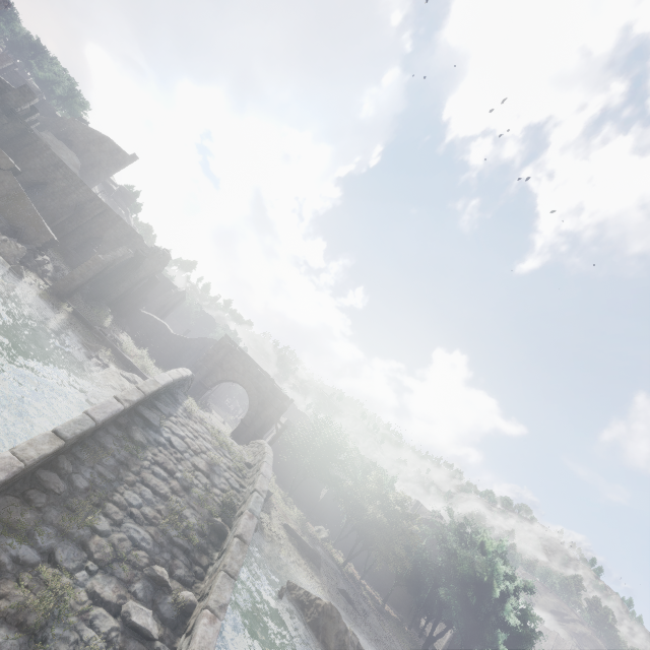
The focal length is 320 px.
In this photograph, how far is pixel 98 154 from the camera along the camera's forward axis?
206ft

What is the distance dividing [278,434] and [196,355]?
48.9ft

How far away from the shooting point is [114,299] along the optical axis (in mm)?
29516

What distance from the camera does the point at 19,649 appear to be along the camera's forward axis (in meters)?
3.68

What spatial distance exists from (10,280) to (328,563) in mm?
29347

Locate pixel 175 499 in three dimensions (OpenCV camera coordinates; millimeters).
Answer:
(-3072, 3572, 6664)

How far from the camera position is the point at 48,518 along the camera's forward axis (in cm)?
493

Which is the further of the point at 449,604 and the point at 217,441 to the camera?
the point at 449,604

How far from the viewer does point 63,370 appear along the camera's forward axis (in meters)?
16.7

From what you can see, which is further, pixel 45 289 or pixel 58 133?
pixel 58 133

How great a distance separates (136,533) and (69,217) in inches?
1486

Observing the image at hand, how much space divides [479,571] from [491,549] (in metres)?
2.52

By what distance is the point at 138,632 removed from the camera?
4652mm

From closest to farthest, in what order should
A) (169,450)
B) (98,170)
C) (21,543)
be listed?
(21,543) → (169,450) → (98,170)

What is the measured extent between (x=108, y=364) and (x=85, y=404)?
6.69 meters

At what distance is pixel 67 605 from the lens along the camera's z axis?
420 centimetres

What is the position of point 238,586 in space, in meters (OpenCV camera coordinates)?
(-3.83, 11.54, 14.34)

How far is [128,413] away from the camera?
298 inches

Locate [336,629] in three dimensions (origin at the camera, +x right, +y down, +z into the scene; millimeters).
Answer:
(498, 12964, 13852)

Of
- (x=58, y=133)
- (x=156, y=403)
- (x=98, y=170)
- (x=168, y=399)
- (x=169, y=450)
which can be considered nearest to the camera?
(x=169, y=450)

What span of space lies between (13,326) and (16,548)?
17.5 meters

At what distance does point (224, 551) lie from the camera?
20.9ft

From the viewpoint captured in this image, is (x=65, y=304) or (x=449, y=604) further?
(x=449, y=604)
